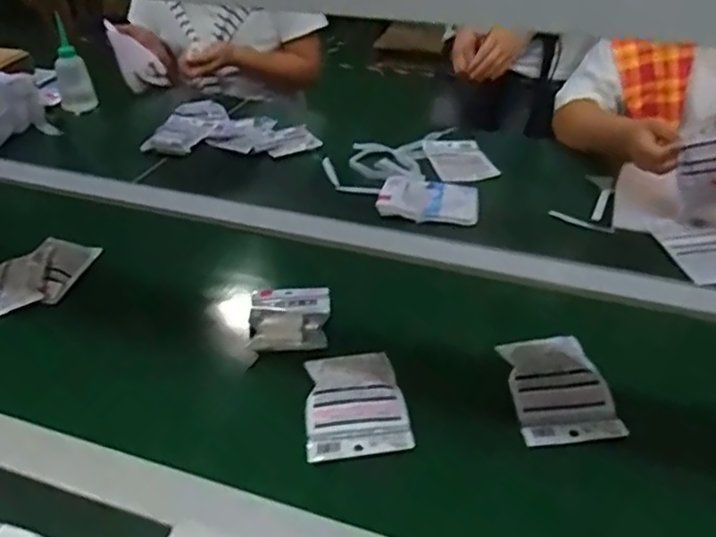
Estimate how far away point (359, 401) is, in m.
0.64
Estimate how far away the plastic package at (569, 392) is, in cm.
67.7
